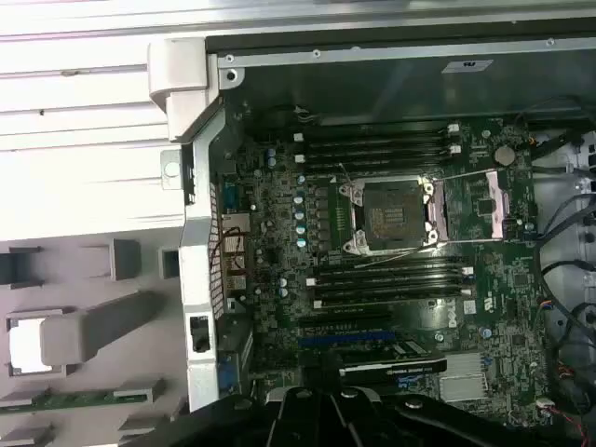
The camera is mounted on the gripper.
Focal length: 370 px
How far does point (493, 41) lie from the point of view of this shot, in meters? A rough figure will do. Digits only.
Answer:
0.22
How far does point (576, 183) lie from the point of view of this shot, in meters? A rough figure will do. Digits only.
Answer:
0.38
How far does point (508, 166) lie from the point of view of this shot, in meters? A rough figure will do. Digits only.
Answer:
0.37
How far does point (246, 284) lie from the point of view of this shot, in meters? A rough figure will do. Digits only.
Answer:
0.35
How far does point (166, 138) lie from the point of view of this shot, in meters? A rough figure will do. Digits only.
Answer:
0.37
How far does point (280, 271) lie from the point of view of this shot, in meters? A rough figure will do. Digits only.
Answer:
0.36
